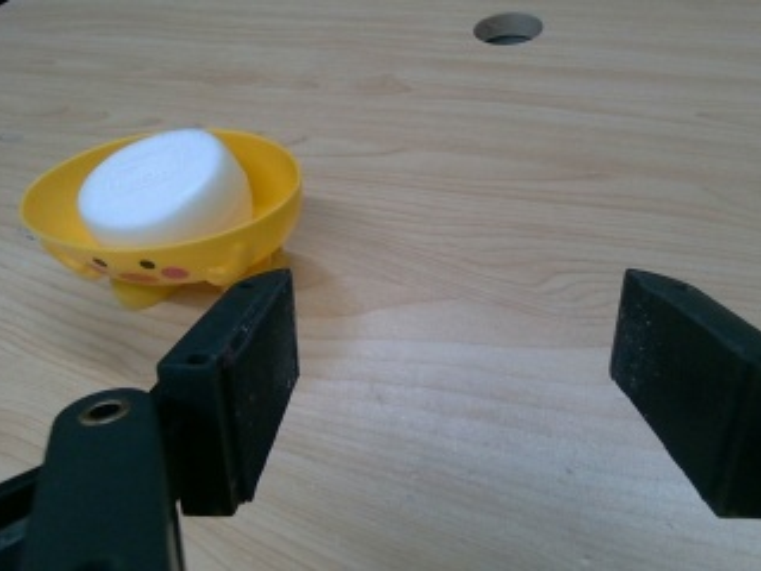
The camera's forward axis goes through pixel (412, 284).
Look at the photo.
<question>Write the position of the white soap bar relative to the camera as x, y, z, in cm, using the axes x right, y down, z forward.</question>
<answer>-9.8, -4.0, 20.3</answer>
